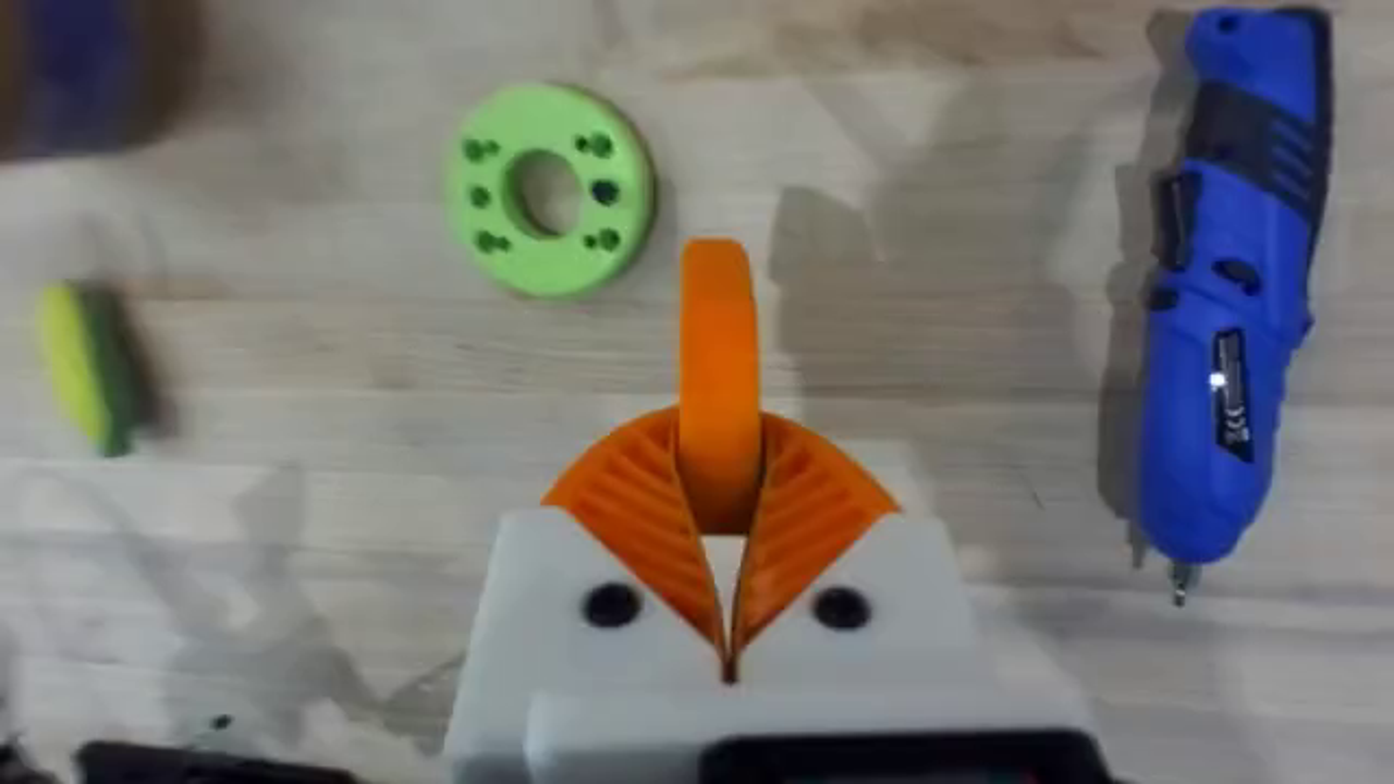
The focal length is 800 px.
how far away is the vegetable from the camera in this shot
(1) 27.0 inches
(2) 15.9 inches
2
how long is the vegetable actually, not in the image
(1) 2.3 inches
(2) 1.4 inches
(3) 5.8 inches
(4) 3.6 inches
4
